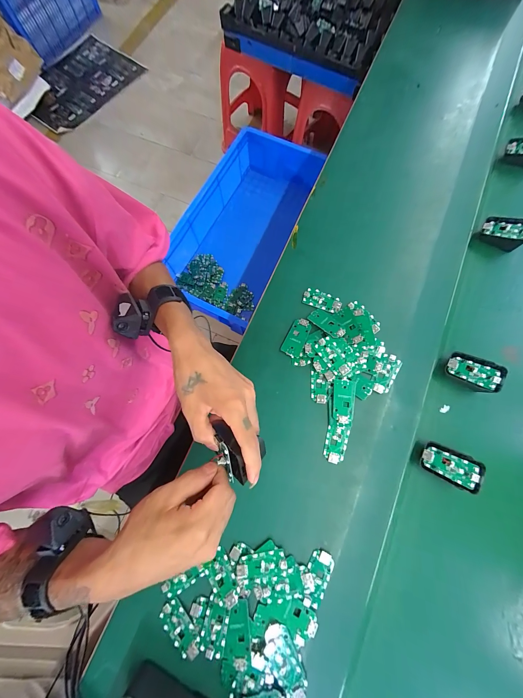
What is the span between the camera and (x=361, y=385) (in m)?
0.394

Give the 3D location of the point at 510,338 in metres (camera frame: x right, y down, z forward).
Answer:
(0.419, -0.018, 0.433)

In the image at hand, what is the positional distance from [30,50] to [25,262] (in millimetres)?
2202

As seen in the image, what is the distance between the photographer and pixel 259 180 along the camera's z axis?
1037 millimetres

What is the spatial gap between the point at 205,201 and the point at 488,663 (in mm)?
1171

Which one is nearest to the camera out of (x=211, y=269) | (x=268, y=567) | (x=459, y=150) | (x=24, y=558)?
(x=24, y=558)

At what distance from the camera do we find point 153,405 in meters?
0.454

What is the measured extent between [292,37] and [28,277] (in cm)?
126.3

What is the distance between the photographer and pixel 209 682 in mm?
317

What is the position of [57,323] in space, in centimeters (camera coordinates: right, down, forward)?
(-18.3, -2.3, 23.0)

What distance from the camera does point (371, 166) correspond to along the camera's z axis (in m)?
0.506

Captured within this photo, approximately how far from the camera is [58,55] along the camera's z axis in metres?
1.735

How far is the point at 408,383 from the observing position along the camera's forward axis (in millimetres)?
465

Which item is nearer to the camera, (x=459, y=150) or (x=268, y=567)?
(x=268, y=567)

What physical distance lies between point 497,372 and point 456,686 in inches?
17.99

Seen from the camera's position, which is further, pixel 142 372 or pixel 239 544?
pixel 142 372

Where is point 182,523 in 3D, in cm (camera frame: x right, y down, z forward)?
(-6.8, 15.0, 22.1)

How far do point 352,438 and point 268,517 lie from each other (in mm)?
166

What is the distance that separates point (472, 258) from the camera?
1.539 feet

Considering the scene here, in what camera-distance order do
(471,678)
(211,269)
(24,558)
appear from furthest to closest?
(211,269) > (471,678) > (24,558)

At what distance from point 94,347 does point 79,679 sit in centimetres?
43.4

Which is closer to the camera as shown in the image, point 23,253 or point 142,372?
point 23,253

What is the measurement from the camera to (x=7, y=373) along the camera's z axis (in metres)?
0.199
